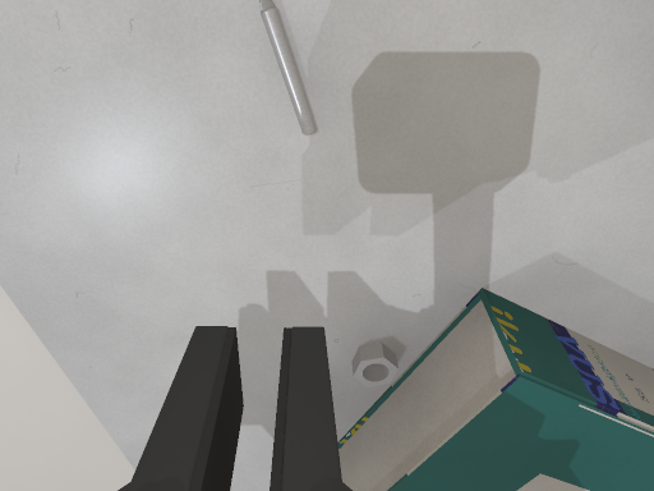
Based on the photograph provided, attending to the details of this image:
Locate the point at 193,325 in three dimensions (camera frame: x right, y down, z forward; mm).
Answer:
(-42, 25, 148)

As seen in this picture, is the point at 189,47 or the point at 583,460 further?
the point at 583,460

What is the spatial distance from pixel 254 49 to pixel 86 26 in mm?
36

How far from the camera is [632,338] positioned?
0.510 ft

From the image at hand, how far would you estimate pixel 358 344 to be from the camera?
15.4 centimetres

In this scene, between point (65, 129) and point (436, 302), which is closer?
point (65, 129)

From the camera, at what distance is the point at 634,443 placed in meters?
0.131

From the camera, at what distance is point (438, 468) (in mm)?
136

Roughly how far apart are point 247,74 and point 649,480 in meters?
0.162

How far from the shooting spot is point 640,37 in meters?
0.104

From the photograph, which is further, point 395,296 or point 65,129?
point 395,296

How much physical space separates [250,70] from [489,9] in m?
0.053

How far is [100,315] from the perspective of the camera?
0.144 metres

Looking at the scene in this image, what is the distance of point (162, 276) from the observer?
0.449 ft

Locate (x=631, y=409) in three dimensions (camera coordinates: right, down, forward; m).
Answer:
(0.084, 0.045, 0.130)

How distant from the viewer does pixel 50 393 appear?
0.167 meters

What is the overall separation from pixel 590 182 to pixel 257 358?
11.2 centimetres
